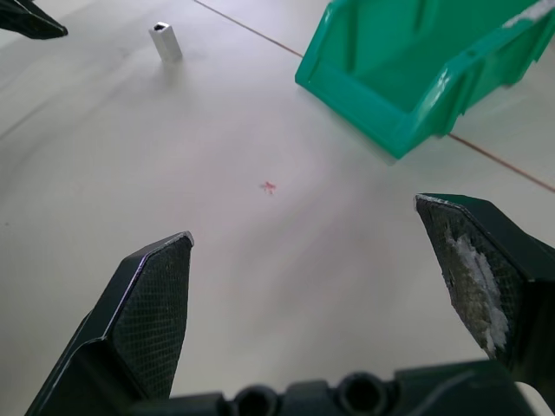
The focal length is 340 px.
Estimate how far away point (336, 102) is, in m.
0.27
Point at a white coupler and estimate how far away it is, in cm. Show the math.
Position in the image: (164, 41)
Edges: (156, 47), (176, 38)
Size in pixels = √((176 - 156)² + (47 - 38)²) = 22 px
True size ≈ 2.3 cm
Distance from the camera = focal length · true size / size in pixels = 340 · 2.3 / 22 = 35.5 cm
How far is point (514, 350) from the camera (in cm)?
6.2
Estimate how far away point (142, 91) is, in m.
0.35
